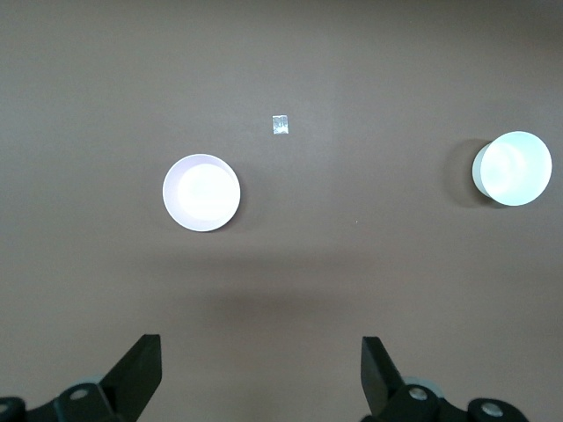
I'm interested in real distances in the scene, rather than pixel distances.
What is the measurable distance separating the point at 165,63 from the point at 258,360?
531 millimetres

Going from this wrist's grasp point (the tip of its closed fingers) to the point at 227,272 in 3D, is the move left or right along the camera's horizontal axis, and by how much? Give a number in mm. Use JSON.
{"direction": "left", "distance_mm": 88}

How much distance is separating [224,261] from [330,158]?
25.2cm

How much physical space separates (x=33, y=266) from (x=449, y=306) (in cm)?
73.0

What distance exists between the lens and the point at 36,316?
584 mm

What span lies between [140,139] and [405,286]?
0.521 m

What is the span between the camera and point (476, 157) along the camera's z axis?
572 millimetres

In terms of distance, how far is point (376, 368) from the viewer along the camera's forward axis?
0.123m

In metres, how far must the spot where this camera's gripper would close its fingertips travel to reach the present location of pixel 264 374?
0.500

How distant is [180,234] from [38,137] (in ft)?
0.918

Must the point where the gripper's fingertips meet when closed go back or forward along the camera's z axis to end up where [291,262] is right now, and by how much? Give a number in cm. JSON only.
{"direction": "forward", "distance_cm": 42.7}

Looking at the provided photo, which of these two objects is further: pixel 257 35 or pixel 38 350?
pixel 38 350

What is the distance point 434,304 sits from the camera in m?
0.609

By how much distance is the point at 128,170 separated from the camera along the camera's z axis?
567 mm

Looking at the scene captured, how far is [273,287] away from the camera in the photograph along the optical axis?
0.595 m

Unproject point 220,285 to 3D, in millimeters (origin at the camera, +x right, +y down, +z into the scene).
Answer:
(-111, 122, 591)

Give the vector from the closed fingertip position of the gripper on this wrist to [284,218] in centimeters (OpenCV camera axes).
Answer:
(1.1, -5.6, 42.0)

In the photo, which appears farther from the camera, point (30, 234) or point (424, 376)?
point (424, 376)

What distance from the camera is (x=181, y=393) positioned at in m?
0.607

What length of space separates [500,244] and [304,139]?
1.296ft

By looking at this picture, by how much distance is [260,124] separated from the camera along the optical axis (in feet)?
1.861

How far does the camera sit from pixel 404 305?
60.7 centimetres

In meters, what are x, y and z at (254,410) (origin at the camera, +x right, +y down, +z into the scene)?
(-0.054, 0.355, 0.616)

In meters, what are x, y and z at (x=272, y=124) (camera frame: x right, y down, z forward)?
(-0.020, -0.151, 0.568)
